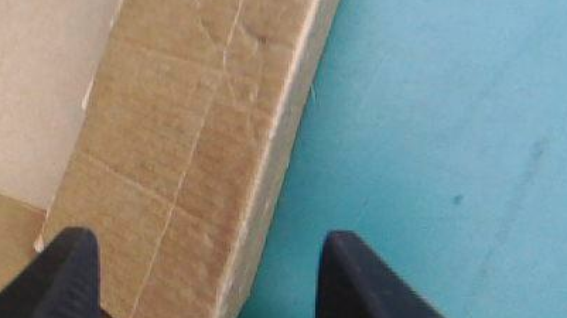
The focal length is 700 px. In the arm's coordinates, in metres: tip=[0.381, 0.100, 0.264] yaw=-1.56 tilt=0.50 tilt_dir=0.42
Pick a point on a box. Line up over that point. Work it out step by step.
Box: pixel (41, 9)
Going straight down, the gripper lands at: (291, 207)
Offset right in the picture ≈ -0.119 m
Offset up in the picture ≈ 0.091 m
Picture right, in the arm's axes = (cos(yaw), sin(yaw)) = (cos(-1.56), sin(-1.56)) = (0.011, -1.000)
Picture up, in the arm's axes = (-sin(yaw), cos(yaw)) = (1.000, 0.011)
Move = offset right × picture right + offset up × picture up = -0.119 × (0.011, -1.000) + 0.091 × (1.000, 0.011) = (0.090, 0.120) m
New position = tip + move = (0.381, 0.100) + (0.090, 0.120) = (0.471, 0.220) m
Distance to move = √(0.090² + 0.120²) = 0.150 m
Lined up before the move (within 0.02 m)? 0.150 ≥ 0.02, so no
